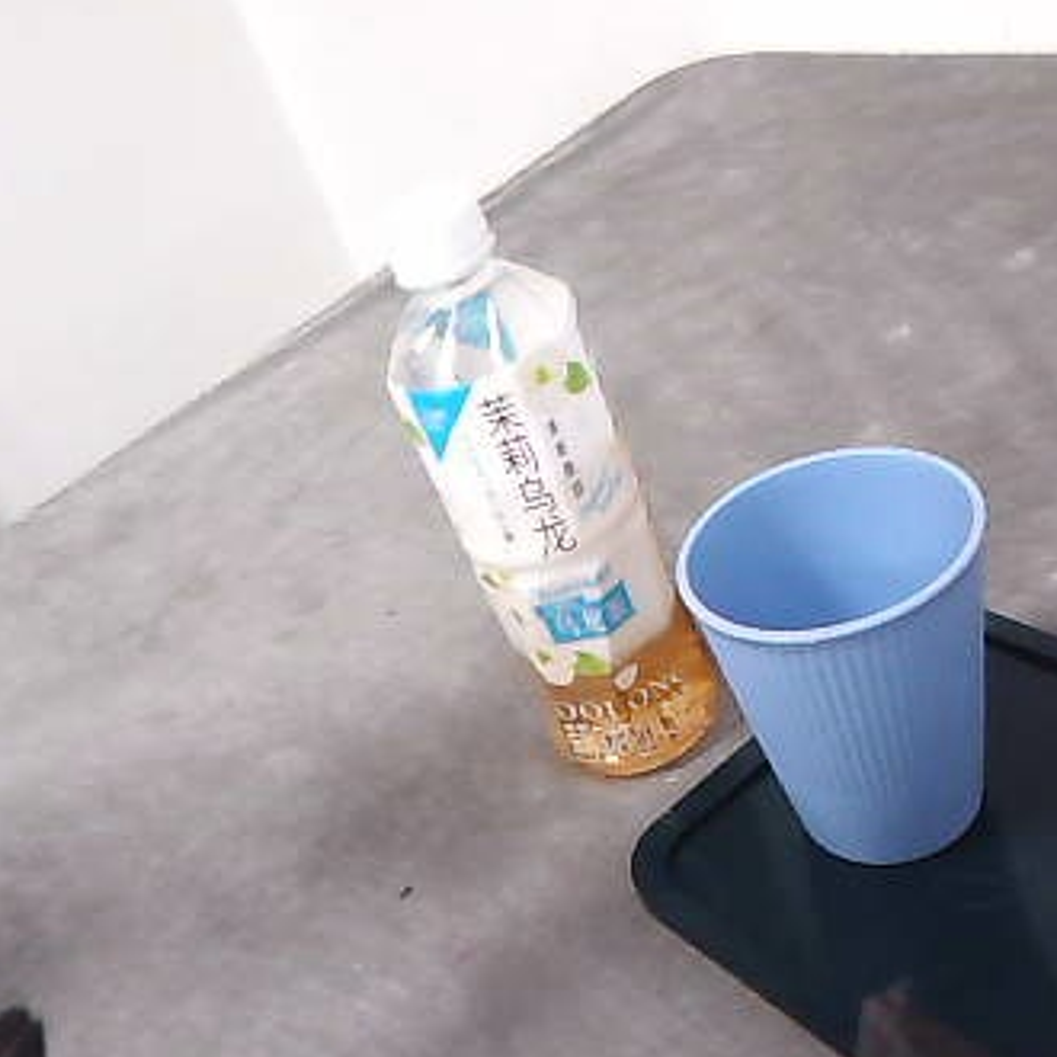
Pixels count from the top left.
Q1. Look at the blue cup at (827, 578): is the bottle to its left or its right in the photo?
A1. left

Q2. The bottle won't move. To reach it, does the blue cup go up or down in the image?
A2. up

Q3. Do you think the blue cup is too wide for the gripper fingers if they open to 10 centimetres? Reply YES or NO.
A3. NO

Q4. With the gripper fingers opening to 4 centimetres, is the bottle narrow enough to fit between them? Reply YES or NO.
A4. NO

